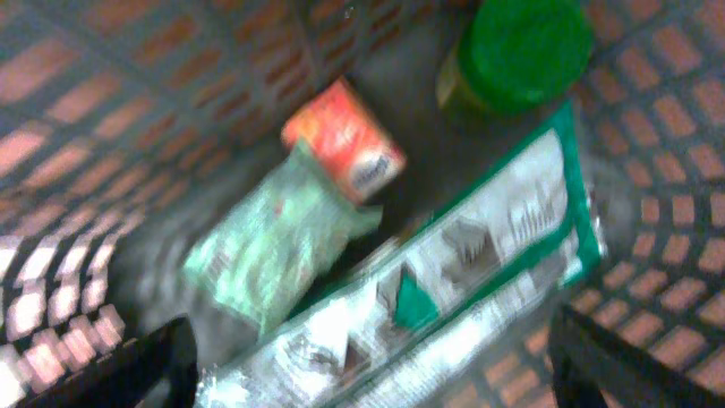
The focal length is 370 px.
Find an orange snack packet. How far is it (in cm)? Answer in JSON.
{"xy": [356, 152], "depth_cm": 25.1}
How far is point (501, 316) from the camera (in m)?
0.266
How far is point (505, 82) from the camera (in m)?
0.190
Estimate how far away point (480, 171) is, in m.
0.278
